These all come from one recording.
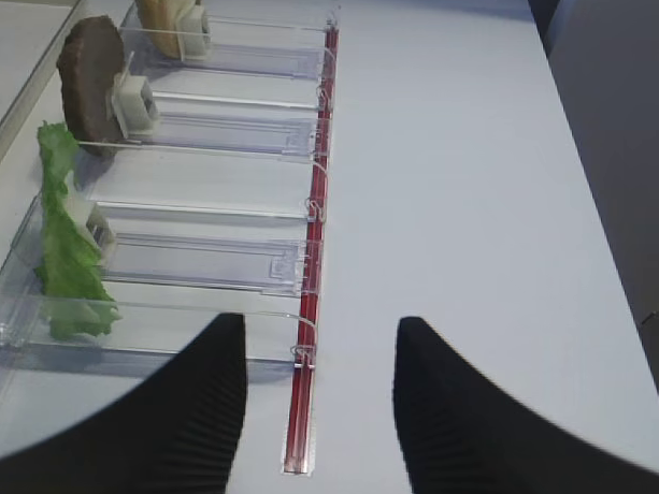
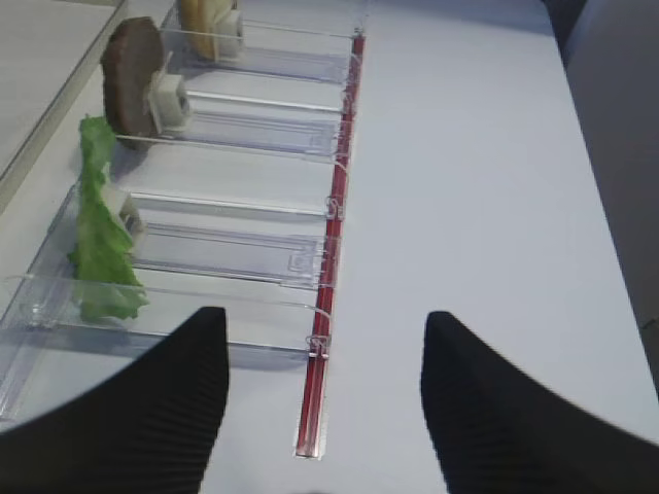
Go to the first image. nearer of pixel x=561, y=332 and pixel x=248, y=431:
pixel x=248, y=431
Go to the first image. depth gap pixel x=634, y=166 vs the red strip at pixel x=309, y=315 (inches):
13.3
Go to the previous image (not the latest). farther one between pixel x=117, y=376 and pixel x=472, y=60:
pixel x=472, y=60
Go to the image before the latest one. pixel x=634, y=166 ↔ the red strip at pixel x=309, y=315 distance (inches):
21.1
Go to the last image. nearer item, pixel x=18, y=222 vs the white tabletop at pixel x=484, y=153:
pixel x=18, y=222
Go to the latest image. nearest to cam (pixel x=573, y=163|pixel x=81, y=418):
pixel x=81, y=418
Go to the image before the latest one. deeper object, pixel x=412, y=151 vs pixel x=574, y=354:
pixel x=412, y=151
